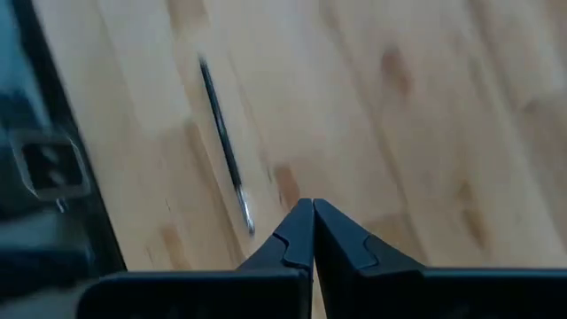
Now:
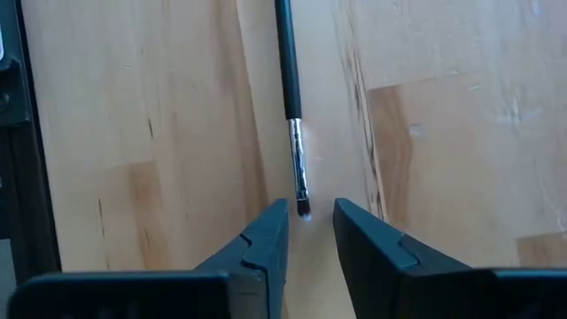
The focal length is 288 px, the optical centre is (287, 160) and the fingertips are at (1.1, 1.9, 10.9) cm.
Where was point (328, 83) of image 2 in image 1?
[254, 170]
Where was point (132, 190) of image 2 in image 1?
[165, 241]
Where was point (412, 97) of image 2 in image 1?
[296, 168]
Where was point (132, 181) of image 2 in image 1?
[163, 235]
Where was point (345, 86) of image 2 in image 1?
[262, 171]
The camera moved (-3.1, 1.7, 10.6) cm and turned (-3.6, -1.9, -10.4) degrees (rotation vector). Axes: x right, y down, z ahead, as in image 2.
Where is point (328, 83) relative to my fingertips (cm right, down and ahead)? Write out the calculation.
Match in image 1: (254, 170)
Lens distortion: small
Corrected for the turn = (254, 170) rotated by (3.6, 1.9, 10.4) degrees = (264, 147)
Shift in x = 264 - 328 = -64 px
Pixels from centre = 264 - 287 = -23 px
Depth = (focal length × move right - pixels from centre × move ahead) / shift = (288 × (-3.1) - (-23) × 10.6) / (-64) = (-892.8 - (-243.8)) / (-64) = -649 / (-64) = 10.1 cm
Right of the camera = (x - centre x) × depth / focal length = (328 - 287) × 10.1 / 288 = 1.4 cm
Down from the camera = (y - centre y) × depth / focal length = (83 - 160) × 10.1 / 288 = -2.7 cm
From the fingertips = (right, down, depth) - fingertips = (1.4, -2.7, 10.1) - (1.1, 1.9, 10.9) = (0.3, -4.6, -0.8) cm
Between the fingers? no
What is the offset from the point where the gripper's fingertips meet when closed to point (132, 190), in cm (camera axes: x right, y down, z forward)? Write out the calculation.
Match in image 1: (165, 241)
Lens distortion: small
Corrected for the turn = (165, 241) rotated by (3.6, 1.9, 10.4) degrees = (167, 199)
Shift in x = 167 - 132 = 35 px
Pixels from centre = 167 - 287 = -120 px
Depth = (focal length × move right - pixels from centre × move ahead) / shift = (288 × (-3.1) - (-120) × 10.6) / 35 = (-892.8 - (-1272)) / 35 = 379.2 / 35 = 10.8 cm
Right of the camera = (x - centre x) × depth / focal length = (132 - 287) × 10.8 / 288 = -5.8 cm
Down from the camera = (y - centre y) × depth / focal length = (190 - 160) × 10.8 / 288 = 1.1 cm
From the fingertips = (right, down, depth) - fingertips = (-5.8, 1.1, 10.8) - (1.1, 1.9, 10.9) = (-6.9, -0.8, -0.1) cm
Between the fingers? no
